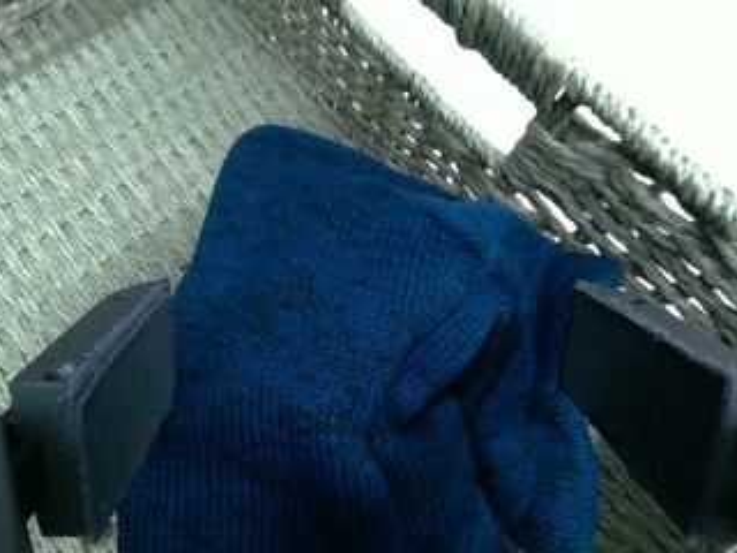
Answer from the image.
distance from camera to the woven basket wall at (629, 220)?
The woven basket wall at (629, 220) is at a depth of 13.7 centimetres.

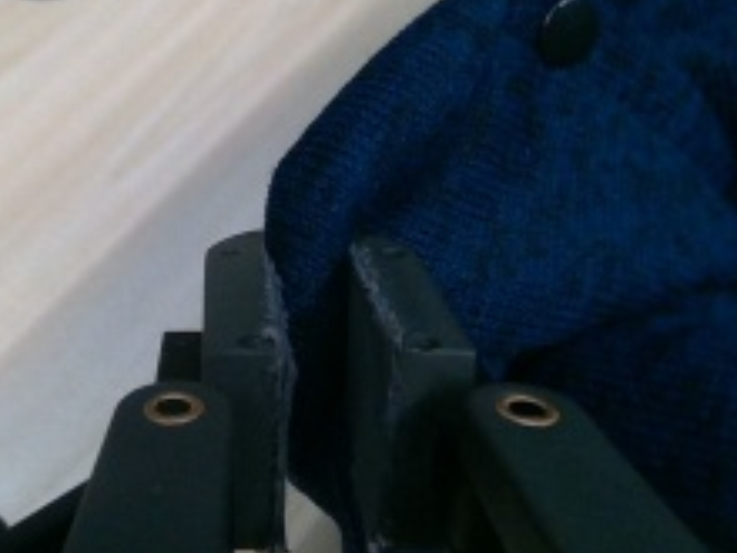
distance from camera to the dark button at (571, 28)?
The dark button at (571, 28) is at a depth of 13.2 centimetres.

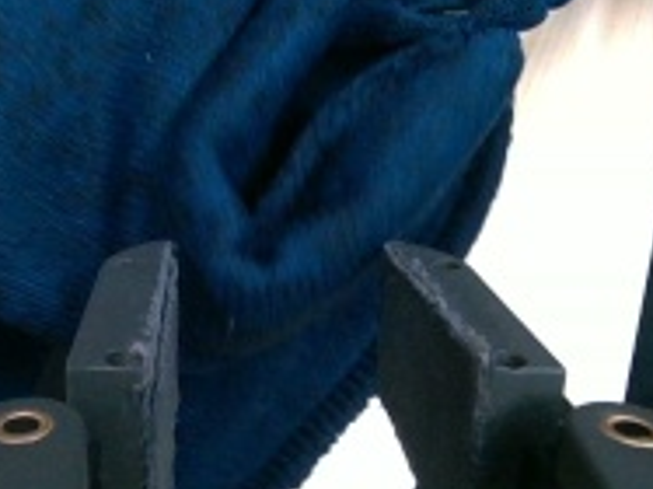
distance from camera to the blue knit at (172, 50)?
The blue knit at (172, 50) is at a depth of 16.1 centimetres.

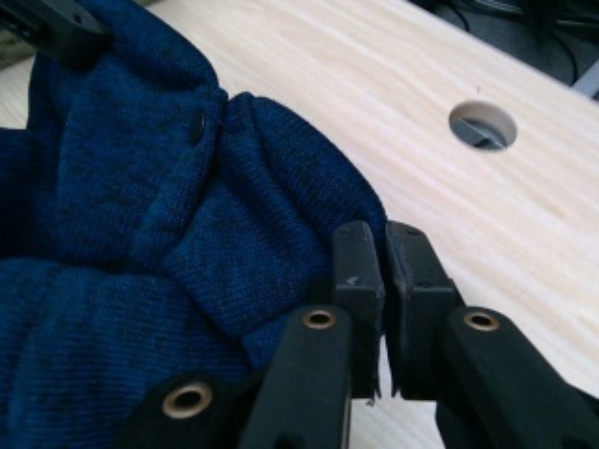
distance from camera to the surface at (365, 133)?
The surface at (365, 133) is at a depth of 28.4 centimetres.

